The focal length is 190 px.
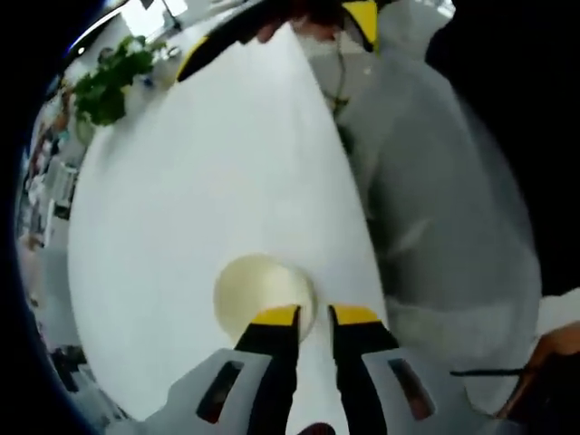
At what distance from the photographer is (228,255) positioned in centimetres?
24.4

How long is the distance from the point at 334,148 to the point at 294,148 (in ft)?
0.20

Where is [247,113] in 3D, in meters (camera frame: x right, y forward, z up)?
(-0.113, 0.297, 0.199)

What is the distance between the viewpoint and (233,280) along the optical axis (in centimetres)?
12.7

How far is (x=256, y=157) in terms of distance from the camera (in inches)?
10.77

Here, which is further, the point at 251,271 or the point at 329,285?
the point at 329,285

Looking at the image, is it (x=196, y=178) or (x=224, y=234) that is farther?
(x=196, y=178)

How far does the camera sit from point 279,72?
0.32 meters

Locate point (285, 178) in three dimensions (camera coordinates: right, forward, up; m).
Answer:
(-0.035, 0.262, 0.061)

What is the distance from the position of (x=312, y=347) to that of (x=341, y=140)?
0.30 meters

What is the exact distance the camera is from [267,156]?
27.2cm

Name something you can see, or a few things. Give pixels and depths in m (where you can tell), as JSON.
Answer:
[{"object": "potted plant", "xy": [109, 76]}, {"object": "white desk", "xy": [199, 180], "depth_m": 0.274}]

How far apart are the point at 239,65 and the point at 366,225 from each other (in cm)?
49.1

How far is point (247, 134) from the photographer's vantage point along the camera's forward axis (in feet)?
0.94

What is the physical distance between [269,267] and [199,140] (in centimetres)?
30.5

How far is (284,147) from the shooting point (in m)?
0.27

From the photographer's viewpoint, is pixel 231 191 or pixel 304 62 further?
pixel 304 62

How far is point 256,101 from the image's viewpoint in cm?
30.3
